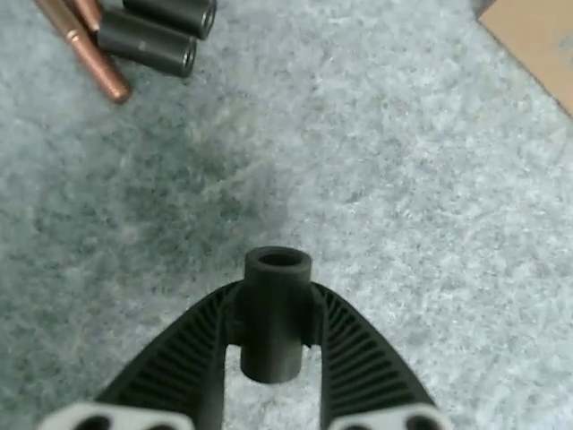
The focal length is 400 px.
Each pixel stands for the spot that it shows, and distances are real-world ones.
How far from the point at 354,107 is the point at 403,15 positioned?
0.056m

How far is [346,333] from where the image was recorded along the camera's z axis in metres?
0.099

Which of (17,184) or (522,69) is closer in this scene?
(17,184)

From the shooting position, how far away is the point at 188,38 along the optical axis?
6.26 inches

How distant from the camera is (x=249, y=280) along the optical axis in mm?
108

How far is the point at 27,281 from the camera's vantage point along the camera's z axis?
145 millimetres

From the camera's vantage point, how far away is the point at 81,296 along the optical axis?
5.77 inches

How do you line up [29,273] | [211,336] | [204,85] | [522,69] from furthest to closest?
1. [522,69]
2. [204,85]
3. [29,273]
4. [211,336]

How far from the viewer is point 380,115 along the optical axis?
184 millimetres

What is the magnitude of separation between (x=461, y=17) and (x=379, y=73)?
0.058 meters

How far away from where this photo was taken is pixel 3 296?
14.2 cm

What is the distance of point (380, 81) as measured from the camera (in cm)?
18.7

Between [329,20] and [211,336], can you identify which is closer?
[211,336]

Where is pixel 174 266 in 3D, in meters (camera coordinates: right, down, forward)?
(-0.047, 0.020, 0.154)

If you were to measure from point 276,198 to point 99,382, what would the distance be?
0.093m

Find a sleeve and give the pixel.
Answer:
(278, 270)

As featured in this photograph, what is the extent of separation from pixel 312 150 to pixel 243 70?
4.5 cm

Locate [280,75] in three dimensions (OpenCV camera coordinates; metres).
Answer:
(-0.007, -0.061, 0.177)
